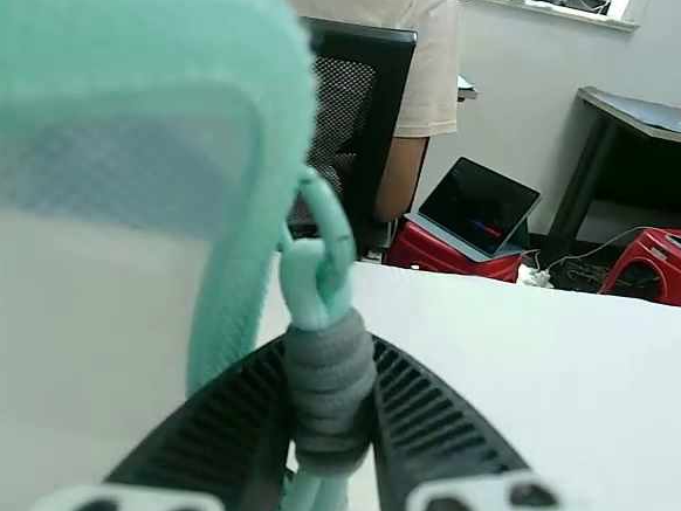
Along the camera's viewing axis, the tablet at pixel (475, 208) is 1.30 metres out.
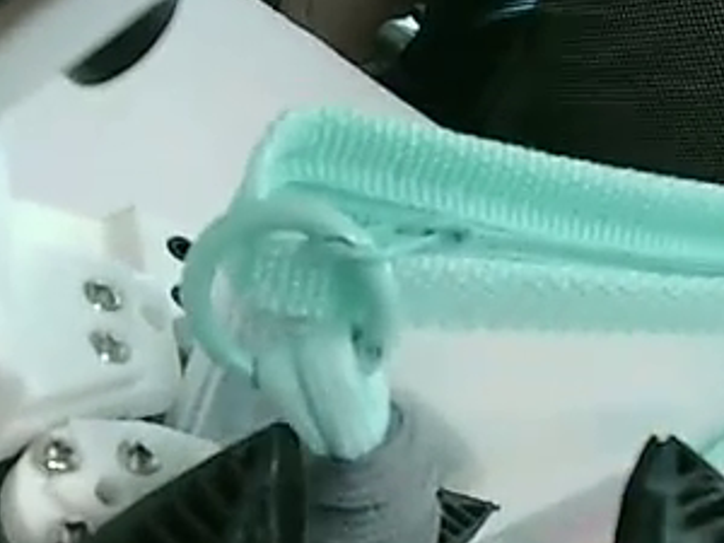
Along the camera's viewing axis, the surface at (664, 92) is 0.71 metres out.
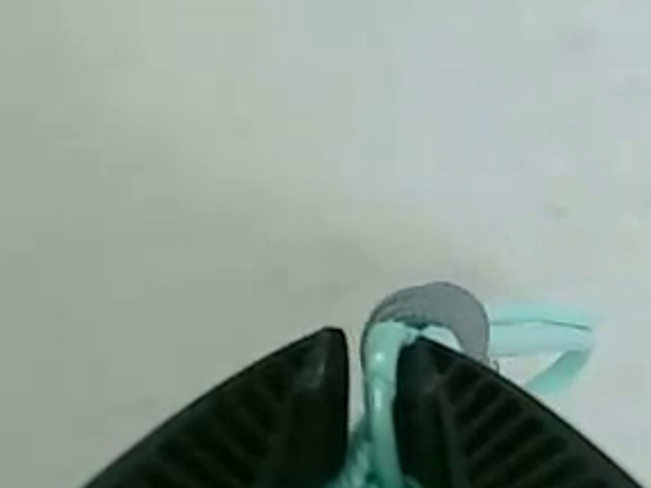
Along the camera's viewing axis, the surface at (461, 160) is 0.29 metres out.
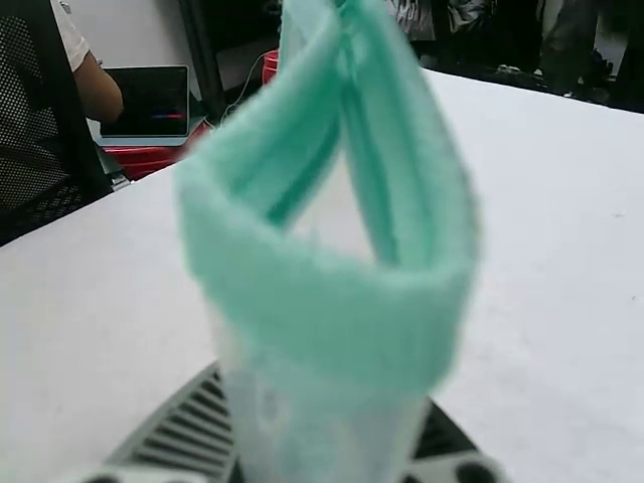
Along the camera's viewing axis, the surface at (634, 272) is 0.32 metres out.
